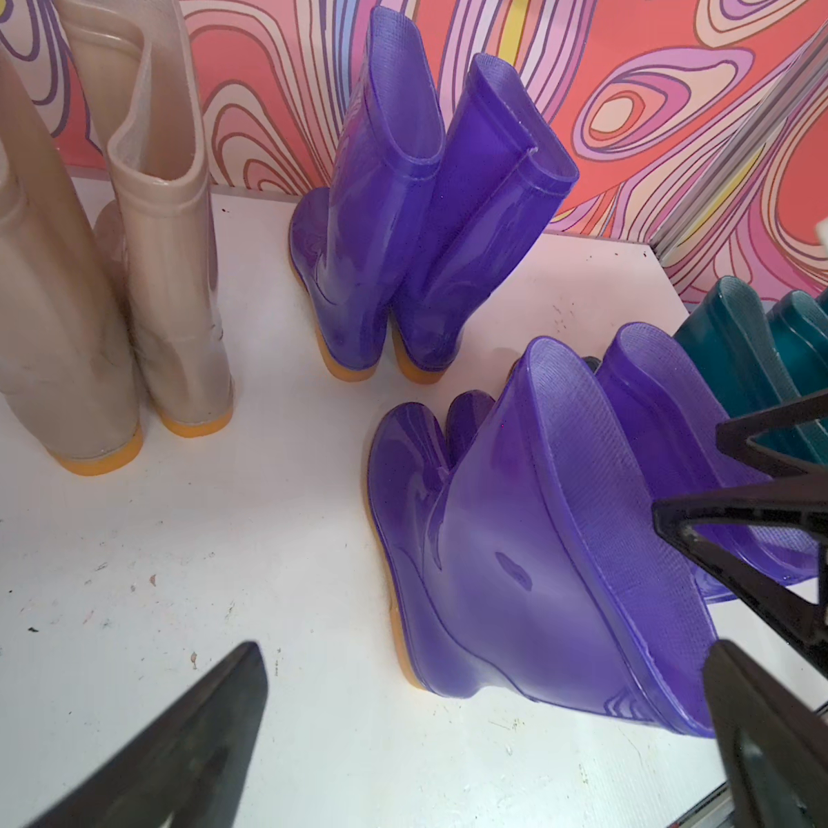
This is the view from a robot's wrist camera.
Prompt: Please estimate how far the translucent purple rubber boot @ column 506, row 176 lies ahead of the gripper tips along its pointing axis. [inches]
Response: Approx. 12.6 inches.

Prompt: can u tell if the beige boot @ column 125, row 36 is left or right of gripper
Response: Left.

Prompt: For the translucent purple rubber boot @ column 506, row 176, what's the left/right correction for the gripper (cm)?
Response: Right: 1.7 centimetres.

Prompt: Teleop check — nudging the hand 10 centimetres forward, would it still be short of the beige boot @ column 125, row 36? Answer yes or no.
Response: Yes.

